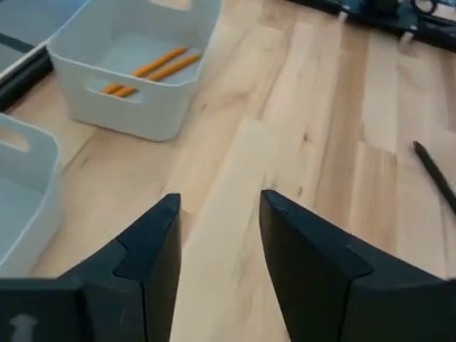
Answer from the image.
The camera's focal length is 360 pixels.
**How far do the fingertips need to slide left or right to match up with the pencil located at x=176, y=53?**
That's 2.4 cm to the left.

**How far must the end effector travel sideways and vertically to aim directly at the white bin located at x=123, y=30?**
Jog 9.3 cm to the left and 3.4 cm up.

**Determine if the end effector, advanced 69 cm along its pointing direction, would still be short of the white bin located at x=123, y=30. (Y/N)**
N

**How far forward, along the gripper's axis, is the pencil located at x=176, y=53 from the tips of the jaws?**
Still 37.8 cm.

